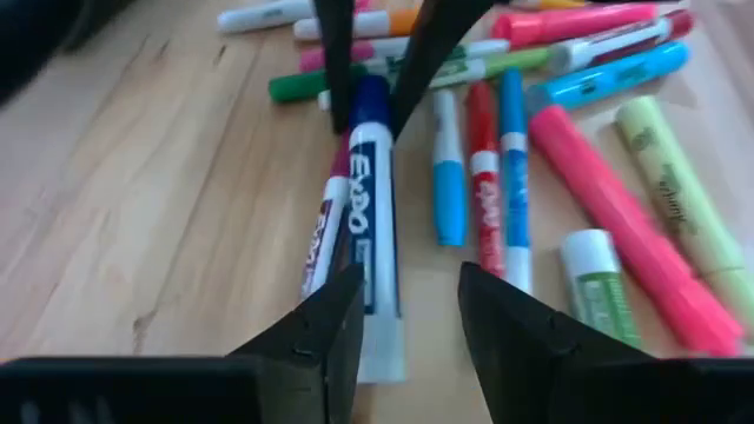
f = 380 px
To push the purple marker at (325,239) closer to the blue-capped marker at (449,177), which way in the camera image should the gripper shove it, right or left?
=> right
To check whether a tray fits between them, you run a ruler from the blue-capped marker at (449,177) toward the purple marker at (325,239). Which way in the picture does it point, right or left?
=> left
